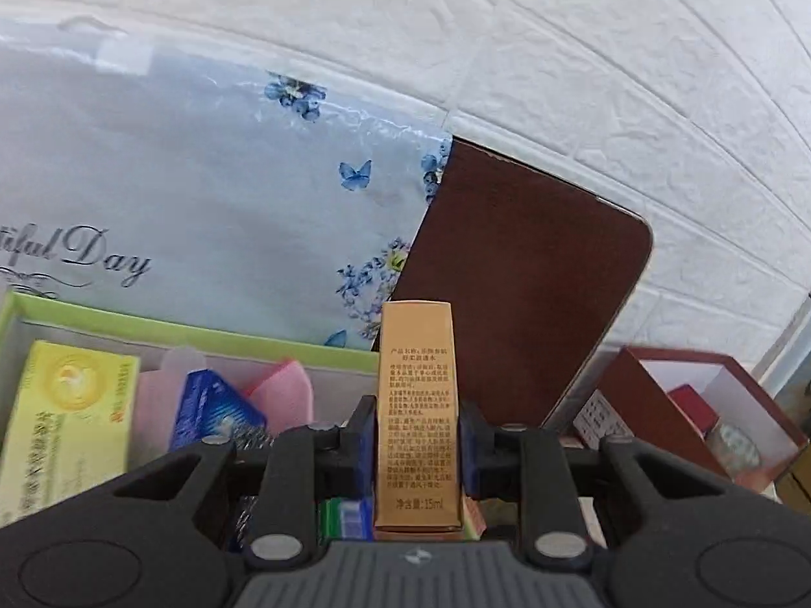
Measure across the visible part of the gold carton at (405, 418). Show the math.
Real size ≈ 2.3 cm
Endpoints: (377, 419), (457, 418)
Size in the image = sqrt((457 - 377)^2 + (419 - 418)^2) = 80 px
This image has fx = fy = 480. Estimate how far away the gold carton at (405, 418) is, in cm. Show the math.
Distance = focal length * real size / size in the image = 480 * 2.3 / 80 = 13.8 cm
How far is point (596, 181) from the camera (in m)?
0.344
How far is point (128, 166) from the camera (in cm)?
21.4
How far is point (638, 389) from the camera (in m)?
0.422
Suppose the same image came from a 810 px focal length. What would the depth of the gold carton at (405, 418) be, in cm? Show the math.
Distance = focal length * real size / size in the image = 810 * 2.3 / 80 = 23.3 cm
